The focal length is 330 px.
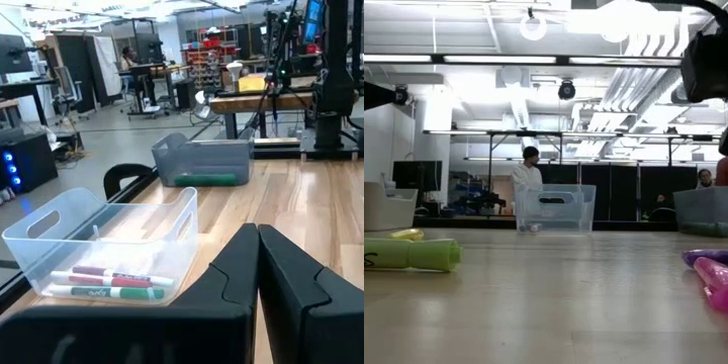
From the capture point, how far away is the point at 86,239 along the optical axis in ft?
1.637

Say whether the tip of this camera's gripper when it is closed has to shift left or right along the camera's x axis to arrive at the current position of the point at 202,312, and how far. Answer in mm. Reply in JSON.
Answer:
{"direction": "left", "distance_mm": 25}

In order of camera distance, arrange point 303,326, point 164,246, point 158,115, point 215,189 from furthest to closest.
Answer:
point 158,115 > point 215,189 > point 164,246 > point 303,326

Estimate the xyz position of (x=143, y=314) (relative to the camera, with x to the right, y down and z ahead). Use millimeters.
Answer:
(-4, 14, 35)

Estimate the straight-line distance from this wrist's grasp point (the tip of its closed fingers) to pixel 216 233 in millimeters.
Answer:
374

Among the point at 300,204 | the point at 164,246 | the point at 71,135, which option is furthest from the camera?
the point at 71,135

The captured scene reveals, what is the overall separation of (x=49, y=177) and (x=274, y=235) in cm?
362.9

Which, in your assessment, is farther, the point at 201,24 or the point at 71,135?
the point at 201,24

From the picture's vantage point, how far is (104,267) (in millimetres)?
361

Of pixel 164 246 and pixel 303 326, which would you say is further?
pixel 164 246

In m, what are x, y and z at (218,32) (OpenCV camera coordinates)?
(0.505, -2.014, 4.401)

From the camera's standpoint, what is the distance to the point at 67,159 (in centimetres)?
391.6

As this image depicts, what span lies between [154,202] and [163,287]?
0.878 ft

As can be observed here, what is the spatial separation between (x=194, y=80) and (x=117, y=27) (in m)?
1.315

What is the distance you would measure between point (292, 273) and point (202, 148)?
566 millimetres

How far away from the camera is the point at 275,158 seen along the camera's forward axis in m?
0.746

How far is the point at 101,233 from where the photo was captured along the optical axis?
0.521 metres

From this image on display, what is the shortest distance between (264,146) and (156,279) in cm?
53.7

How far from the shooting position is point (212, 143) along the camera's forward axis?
62.1cm

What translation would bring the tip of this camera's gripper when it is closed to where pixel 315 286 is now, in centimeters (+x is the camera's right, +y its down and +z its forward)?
(0.0, 0.1, -4.4)

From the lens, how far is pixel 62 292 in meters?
0.391

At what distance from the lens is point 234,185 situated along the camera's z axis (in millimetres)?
632

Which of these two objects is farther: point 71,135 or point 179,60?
point 179,60

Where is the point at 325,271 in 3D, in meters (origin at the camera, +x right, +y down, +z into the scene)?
(0.032, 0.020, 0.069)

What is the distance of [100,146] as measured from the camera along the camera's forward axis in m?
4.391

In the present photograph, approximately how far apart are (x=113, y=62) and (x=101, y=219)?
4975mm

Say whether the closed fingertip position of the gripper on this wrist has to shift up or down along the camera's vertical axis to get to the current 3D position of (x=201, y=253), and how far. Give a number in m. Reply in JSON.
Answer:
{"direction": "down", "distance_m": 0.075}
